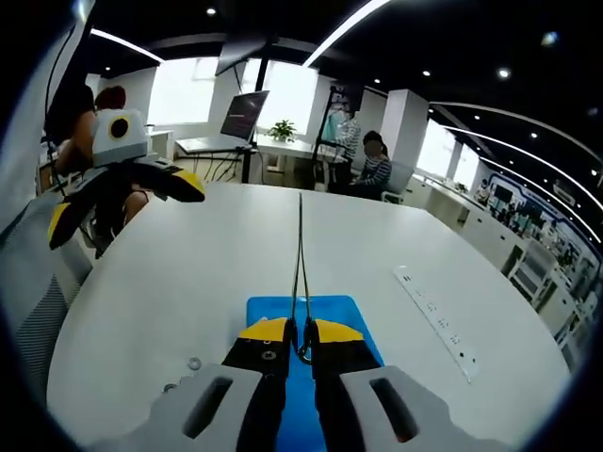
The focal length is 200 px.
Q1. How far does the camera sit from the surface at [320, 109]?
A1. Around 3.78 m

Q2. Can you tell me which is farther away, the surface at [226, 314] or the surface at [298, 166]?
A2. The surface at [298, 166]

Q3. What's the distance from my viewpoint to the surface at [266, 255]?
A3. Around 0.35 m

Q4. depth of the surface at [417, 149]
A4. Around 3.56 m

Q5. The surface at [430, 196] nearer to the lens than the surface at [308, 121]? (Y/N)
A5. Y

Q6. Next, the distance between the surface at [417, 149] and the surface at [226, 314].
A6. Around 4.62 m

